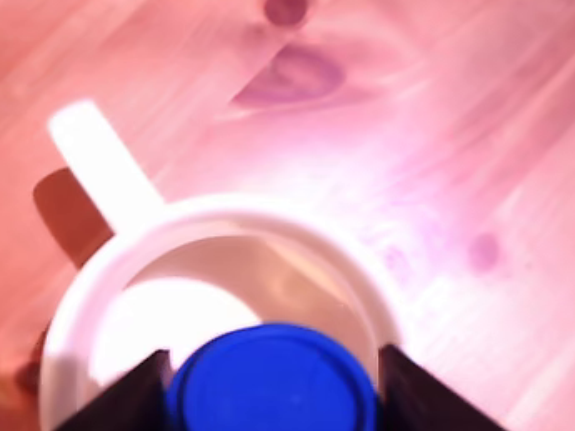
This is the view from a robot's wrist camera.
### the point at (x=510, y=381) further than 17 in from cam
No.

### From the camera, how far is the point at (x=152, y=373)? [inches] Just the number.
4.7

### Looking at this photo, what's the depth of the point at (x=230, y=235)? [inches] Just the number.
6.6

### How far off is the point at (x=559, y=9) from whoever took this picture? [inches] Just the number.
11.1

